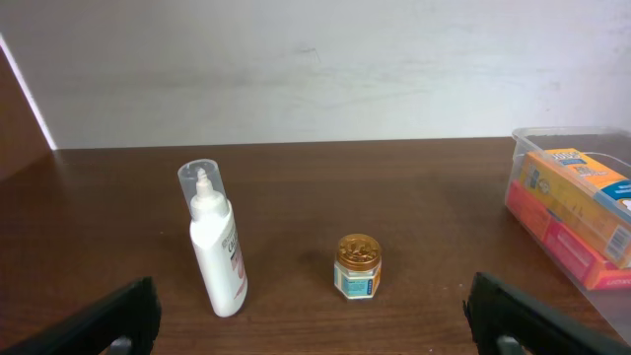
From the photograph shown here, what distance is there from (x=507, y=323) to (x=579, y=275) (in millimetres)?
313

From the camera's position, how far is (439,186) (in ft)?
1.540

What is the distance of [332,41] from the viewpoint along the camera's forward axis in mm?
535

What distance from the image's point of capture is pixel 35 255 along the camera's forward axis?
373 millimetres

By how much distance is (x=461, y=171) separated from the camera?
50.8cm

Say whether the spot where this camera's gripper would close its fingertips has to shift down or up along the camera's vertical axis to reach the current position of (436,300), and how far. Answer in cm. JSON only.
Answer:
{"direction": "down", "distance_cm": 8.0}

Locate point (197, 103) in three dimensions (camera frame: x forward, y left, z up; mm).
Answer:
(592, 222, 139)

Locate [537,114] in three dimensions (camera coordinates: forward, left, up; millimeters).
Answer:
(595, -414, 119)

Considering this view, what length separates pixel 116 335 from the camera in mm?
75

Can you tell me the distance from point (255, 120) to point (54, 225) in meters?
0.344

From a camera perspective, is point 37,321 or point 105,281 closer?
point 37,321

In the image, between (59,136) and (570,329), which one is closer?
(570,329)

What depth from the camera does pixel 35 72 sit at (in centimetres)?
57.8

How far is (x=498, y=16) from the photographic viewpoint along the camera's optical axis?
0.512 metres

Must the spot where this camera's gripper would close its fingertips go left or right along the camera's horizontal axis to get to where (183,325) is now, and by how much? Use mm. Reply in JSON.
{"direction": "left", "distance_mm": 118}

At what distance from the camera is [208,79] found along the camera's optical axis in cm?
57.0

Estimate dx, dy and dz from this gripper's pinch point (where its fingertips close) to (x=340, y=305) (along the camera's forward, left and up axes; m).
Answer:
(0.201, -0.023, -0.084)

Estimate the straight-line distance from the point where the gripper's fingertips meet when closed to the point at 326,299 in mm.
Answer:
223

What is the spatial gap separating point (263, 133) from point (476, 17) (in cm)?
41.6

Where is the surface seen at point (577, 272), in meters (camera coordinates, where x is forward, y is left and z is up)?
(0.306, -0.252, -0.091)

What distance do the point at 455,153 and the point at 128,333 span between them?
569mm

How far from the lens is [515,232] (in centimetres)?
37.7

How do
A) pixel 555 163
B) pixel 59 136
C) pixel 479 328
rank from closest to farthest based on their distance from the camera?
1. pixel 479 328
2. pixel 555 163
3. pixel 59 136

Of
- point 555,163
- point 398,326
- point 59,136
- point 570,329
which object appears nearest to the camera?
point 570,329

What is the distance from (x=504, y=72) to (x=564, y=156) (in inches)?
10.58

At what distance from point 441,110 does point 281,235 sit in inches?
15.49
